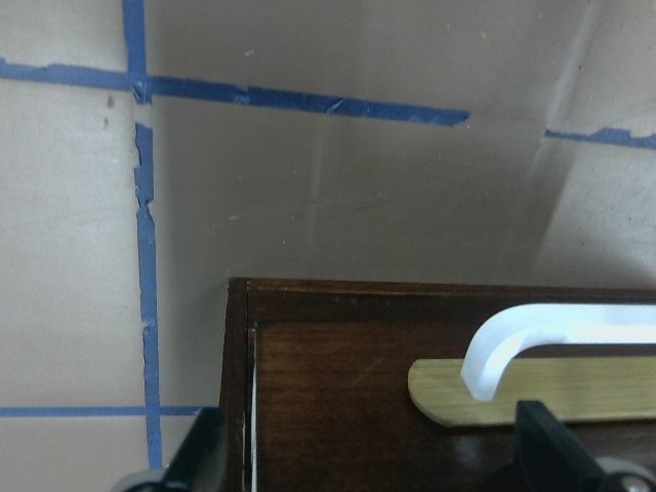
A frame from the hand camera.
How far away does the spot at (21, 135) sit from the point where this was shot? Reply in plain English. The spot at (21, 135) appears at a camera distance of 0.250 m.
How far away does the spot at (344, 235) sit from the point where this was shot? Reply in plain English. The spot at (344, 235) appears at a camera distance of 0.306 m.
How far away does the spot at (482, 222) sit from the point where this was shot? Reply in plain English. The spot at (482, 222) appears at a camera distance of 0.316 m.
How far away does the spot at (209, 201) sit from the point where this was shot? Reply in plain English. The spot at (209, 201) appears at a camera distance of 0.282 m.
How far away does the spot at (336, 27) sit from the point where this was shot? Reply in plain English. The spot at (336, 27) appears at a camera distance of 0.247 m.
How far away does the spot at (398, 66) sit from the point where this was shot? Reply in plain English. The spot at (398, 66) appears at a camera distance of 0.261 m.
